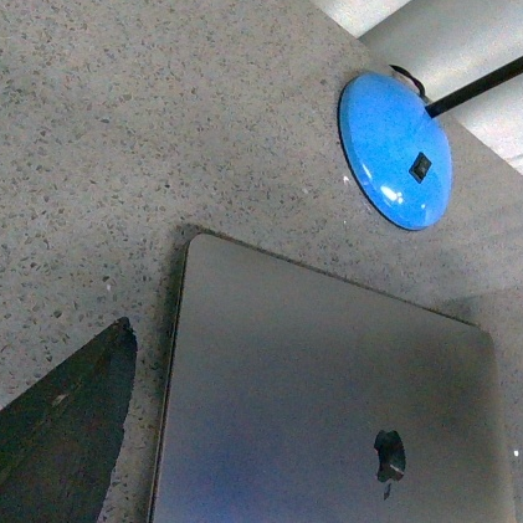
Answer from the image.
### How far is the laptop beyond where the jaws currently end, along the gripper axis? Reply in plain English.
11.6 centimeters more.

### Looking through the wrist camera, do I go up or down to face the laptop head-on? Reply in plain English.
That's a move down.

